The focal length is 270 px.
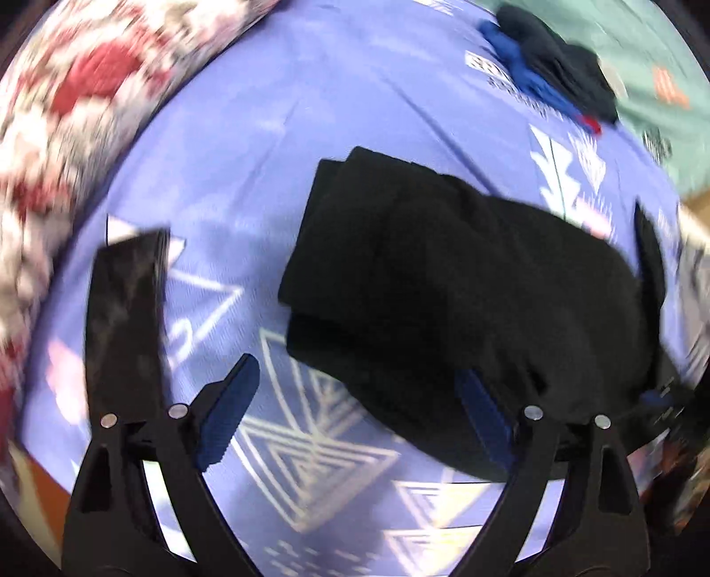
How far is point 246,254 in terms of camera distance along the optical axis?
163mm

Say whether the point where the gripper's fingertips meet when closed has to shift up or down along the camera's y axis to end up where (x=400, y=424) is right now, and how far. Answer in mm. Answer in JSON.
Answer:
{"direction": "down", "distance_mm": 45}

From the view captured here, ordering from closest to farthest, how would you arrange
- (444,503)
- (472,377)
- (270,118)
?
(472,377) < (444,503) < (270,118)

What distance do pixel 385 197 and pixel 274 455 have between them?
15.8 centimetres

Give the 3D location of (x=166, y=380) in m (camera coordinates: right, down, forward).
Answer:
(-0.113, 0.059, 0.128)

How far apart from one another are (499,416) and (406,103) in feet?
0.852

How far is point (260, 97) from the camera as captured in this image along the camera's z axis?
19.5 centimetres

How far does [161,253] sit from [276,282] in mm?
87

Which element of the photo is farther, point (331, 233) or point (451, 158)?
point (451, 158)

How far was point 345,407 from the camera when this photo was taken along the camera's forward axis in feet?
0.472

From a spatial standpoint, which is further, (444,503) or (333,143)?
(333,143)

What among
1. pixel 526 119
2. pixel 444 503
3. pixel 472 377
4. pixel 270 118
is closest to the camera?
pixel 472 377

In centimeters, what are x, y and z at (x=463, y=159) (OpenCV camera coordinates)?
(9.9, -11.2, 21.4)

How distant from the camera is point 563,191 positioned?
23.8 cm

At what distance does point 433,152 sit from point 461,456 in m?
0.231

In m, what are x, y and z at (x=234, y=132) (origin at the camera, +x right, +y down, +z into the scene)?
(-0.099, -0.123, 0.184)

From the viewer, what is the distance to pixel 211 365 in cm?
13.8

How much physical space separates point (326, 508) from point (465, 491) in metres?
0.092

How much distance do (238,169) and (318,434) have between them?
0.186 m

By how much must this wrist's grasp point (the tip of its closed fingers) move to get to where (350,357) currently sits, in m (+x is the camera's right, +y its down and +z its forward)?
(-0.002, 0.004, 0.007)

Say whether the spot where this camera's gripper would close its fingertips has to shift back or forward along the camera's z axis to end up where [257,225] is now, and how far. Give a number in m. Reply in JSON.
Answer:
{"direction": "forward", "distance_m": 0.038}

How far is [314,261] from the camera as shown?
137 mm

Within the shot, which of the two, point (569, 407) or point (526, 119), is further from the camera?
point (526, 119)

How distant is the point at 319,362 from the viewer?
0.453 feet

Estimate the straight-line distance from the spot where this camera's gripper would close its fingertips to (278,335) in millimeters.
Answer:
49

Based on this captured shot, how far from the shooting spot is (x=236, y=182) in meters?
0.175

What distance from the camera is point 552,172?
24.0cm
